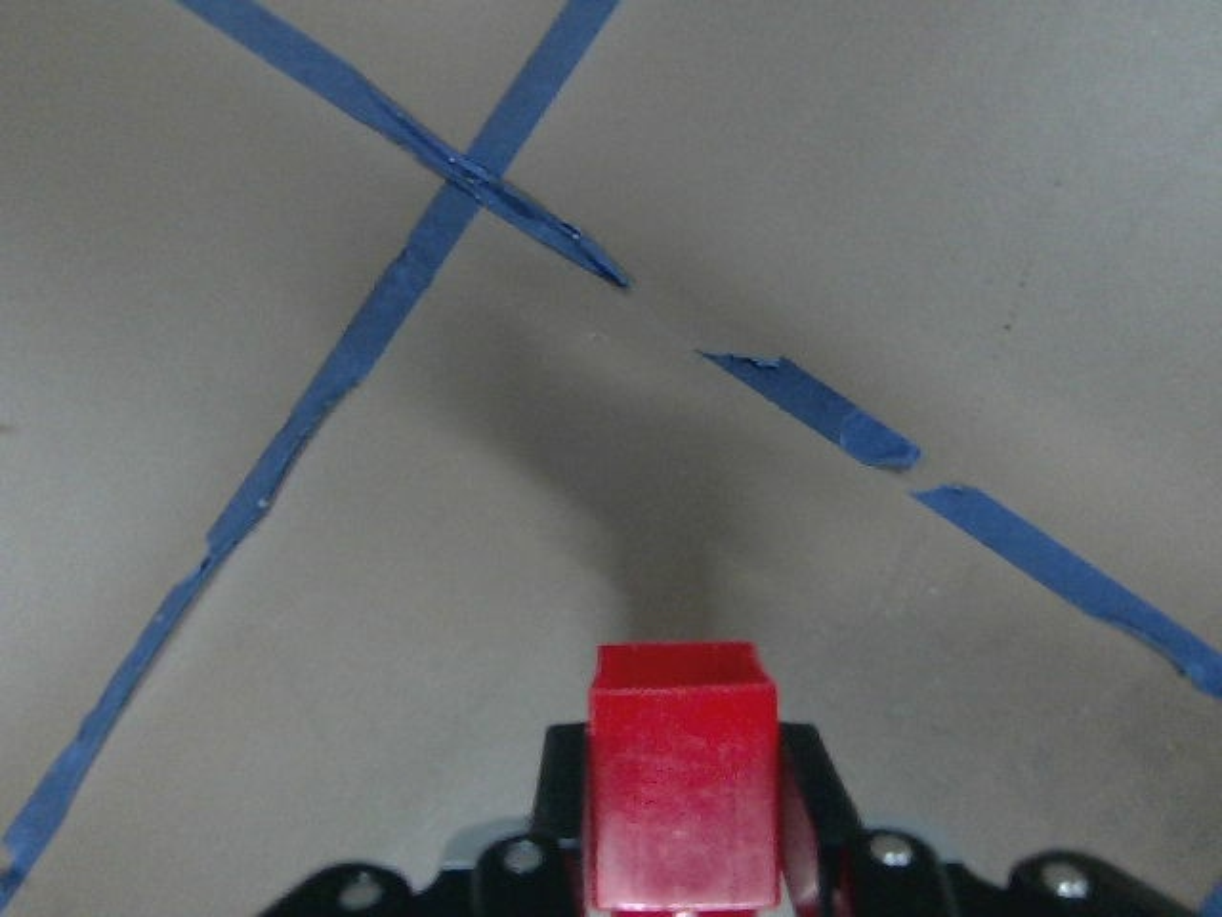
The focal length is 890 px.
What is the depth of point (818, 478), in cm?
20.6
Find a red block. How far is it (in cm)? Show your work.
Location: (684, 736)
Opposite edges: (589, 776), (778, 776)
Size in the image = 778 − 589 = 189 px
True size ≈ 2.9 cm
Depth = focal length × true size / size in the image = 890 × 2.9 / 189 = 13.7 cm
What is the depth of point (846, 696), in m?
0.206
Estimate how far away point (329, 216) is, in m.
0.207
